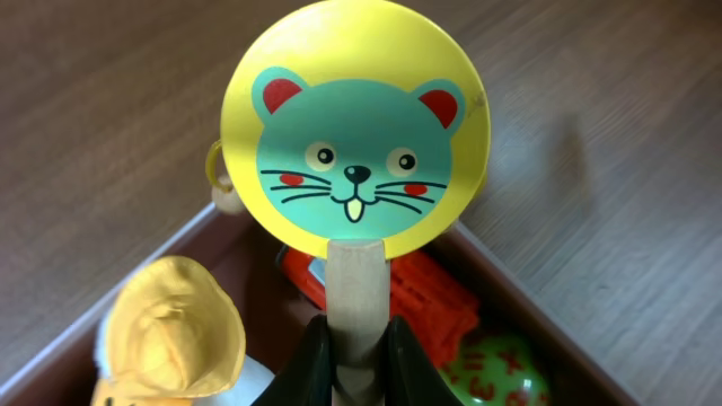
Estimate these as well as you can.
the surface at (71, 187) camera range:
22 cm
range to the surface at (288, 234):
8 cm
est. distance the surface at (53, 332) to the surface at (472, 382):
23 cm
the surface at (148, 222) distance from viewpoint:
23 cm
